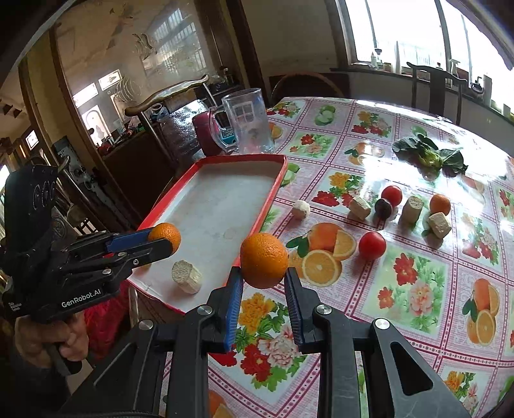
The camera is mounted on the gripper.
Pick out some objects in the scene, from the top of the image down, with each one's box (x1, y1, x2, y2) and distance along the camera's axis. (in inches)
- dark wooden chair: [271, 72, 344, 105]; 56.4 in
- clear glass mug: [209, 88, 274, 154]; 13.2 in
- white tray with red rim: [128, 154, 287, 312]; 13.2 in
- red tomato: [381, 185, 403, 207]; 9.1 in
- dark purple round fruit: [374, 198, 393, 220]; 9.0 in
- red tomato: [359, 232, 386, 260]; 7.5 in

